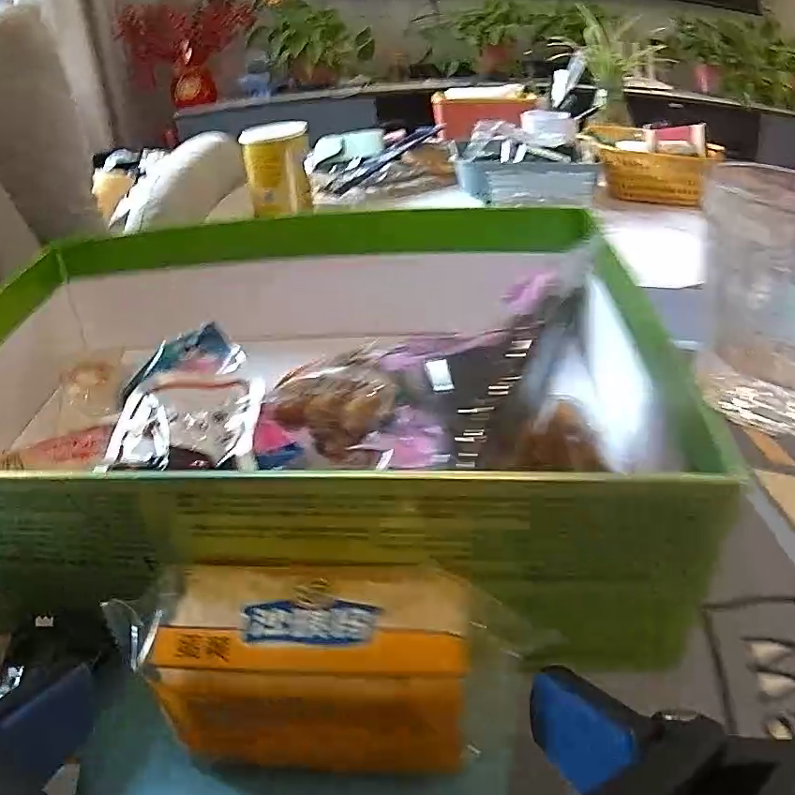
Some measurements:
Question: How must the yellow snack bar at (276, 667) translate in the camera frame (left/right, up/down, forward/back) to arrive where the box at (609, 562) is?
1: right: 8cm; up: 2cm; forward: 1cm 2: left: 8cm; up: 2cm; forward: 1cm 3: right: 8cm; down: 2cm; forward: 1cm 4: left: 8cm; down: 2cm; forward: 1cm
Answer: 1: right: 8cm; up: 2cm; forward: 1cm

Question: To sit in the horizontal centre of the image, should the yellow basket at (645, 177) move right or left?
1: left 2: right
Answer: 1: left

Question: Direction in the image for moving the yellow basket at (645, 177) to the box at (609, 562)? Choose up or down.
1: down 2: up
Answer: 1: down

